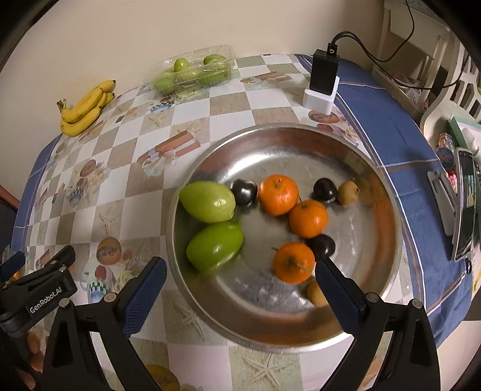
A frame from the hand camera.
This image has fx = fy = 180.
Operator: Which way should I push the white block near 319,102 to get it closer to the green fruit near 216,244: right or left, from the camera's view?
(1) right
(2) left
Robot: (2) left
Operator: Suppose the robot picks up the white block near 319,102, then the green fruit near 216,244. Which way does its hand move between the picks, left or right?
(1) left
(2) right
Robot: (1) left
